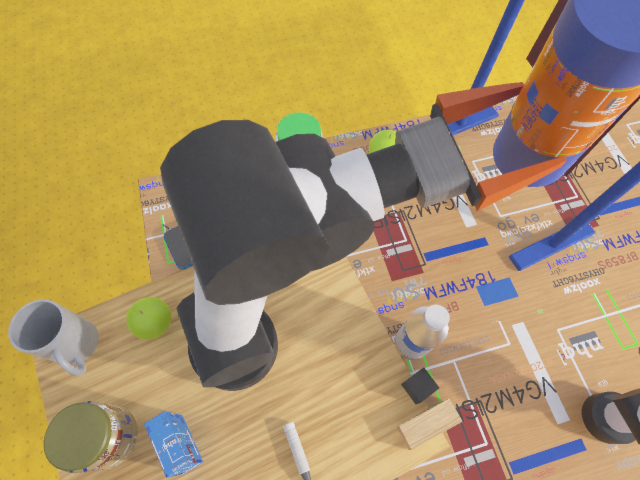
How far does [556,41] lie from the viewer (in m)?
0.35

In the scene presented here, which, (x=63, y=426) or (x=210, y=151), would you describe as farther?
(x=63, y=426)

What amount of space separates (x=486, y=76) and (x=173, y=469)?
743mm

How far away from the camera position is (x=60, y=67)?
2009 millimetres

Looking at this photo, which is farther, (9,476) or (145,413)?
(9,476)

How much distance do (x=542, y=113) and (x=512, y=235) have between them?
0.41 metres

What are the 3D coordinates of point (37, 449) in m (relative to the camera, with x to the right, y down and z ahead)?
(-0.866, 0.642, 1.363)

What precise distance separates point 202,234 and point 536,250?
63.0 cm

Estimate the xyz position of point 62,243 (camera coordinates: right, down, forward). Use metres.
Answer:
(-0.955, 0.013, 1.649)

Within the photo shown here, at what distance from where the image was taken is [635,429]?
1.836 feet

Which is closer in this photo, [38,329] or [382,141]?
[38,329]

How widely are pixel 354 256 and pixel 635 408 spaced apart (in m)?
0.43

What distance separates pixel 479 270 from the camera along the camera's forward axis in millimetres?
747

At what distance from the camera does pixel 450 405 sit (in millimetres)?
633

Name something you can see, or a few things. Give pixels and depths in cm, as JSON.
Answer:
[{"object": "cube", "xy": [420, 386], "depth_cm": 63.2}, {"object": "box", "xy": [173, 443], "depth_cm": 55.0}]

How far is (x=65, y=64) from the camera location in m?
2.02

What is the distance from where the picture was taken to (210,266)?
30.0 centimetres

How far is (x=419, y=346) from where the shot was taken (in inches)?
23.41
